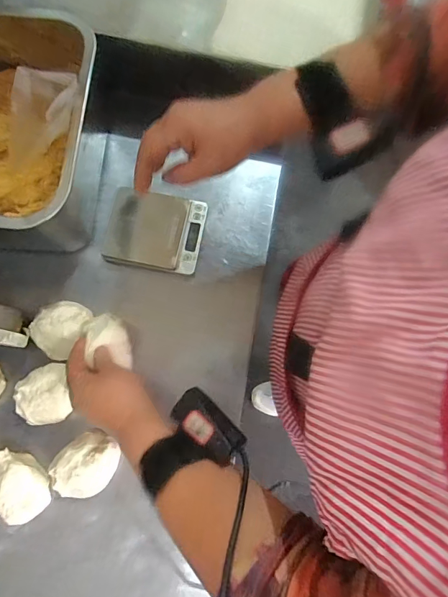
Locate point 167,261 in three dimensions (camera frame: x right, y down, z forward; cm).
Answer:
(-7.4, -4.9, 53.7)

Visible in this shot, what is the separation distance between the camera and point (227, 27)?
1.860 ft

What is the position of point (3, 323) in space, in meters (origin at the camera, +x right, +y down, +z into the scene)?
(-0.251, 0.028, 0.471)

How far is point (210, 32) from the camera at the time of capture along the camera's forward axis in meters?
0.557

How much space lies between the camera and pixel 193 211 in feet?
1.824

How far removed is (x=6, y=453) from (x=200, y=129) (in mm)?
412

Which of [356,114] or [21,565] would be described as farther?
[21,565]

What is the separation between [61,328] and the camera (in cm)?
49.1

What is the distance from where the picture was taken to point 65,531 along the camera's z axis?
489mm

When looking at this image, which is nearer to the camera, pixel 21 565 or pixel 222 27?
pixel 21 565

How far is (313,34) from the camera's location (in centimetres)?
57.0

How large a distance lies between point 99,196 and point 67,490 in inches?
14.77

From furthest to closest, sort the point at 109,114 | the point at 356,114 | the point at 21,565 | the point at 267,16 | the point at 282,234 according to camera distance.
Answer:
the point at 282,234
the point at 109,114
the point at 267,16
the point at 21,565
the point at 356,114

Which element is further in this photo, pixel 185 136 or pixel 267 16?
pixel 267 16

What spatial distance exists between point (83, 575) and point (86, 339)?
0.900 ft

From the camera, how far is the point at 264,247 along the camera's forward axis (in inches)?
22.15

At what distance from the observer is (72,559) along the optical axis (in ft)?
1.588

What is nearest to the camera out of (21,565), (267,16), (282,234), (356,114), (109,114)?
(356,114)

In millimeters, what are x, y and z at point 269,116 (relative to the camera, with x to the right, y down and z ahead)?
(40, -161, 359)

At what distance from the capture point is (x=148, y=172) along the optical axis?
36.7cm

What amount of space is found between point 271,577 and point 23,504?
0.320 m

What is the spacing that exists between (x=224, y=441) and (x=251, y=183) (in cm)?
36.7

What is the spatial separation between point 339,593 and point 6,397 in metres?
0.441
